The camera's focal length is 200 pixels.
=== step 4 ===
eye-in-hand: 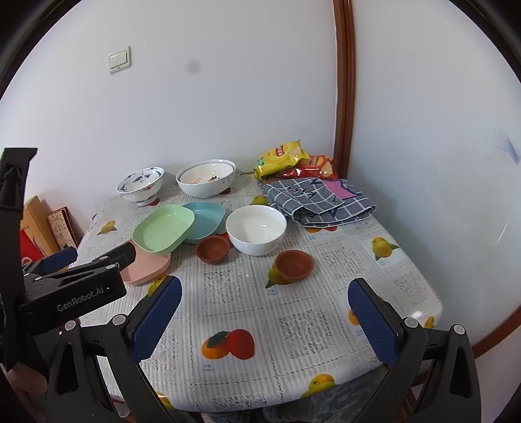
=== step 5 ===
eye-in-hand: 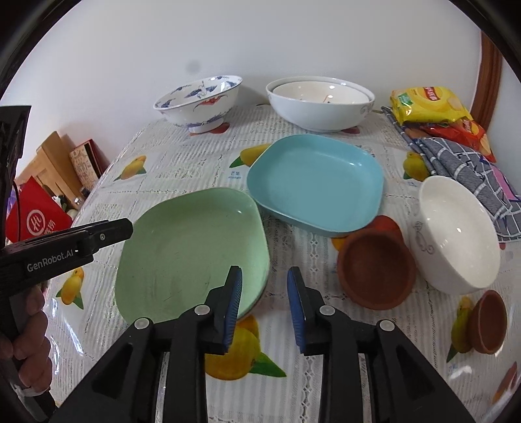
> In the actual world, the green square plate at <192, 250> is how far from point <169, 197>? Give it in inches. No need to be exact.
4
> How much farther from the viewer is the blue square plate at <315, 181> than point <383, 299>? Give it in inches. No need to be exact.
4
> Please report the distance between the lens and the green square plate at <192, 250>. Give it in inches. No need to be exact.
7
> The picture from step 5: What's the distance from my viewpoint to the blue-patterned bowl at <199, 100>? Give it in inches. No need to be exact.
10
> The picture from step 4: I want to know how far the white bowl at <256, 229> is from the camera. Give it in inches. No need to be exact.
18
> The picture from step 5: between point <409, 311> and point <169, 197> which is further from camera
point <169, 197>
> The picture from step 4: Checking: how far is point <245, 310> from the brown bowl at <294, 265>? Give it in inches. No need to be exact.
5
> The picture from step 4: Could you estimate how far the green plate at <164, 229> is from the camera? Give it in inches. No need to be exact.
17
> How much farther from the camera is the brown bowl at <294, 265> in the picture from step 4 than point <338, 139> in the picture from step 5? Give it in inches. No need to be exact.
4
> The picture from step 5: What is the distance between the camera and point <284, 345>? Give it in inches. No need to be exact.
5
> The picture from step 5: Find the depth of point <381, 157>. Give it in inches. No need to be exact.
10
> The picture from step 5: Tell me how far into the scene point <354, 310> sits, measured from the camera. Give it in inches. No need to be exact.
6
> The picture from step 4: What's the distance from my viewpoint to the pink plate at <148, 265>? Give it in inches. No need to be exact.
15
